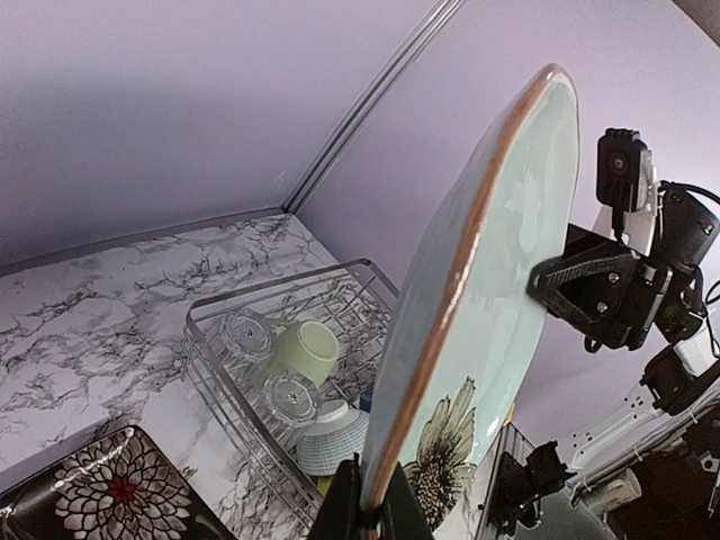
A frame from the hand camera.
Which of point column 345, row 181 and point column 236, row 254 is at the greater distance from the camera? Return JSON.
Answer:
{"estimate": "point column 345, row 181"}
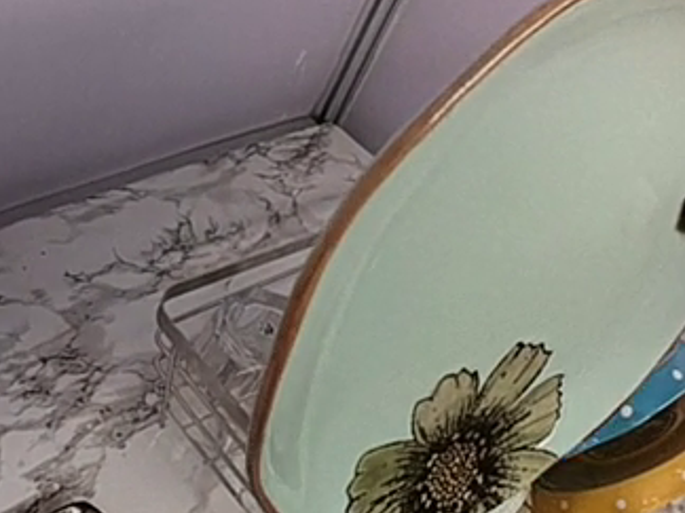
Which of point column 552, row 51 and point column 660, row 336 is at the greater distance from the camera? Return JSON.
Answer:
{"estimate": "point column 660, row 336"}
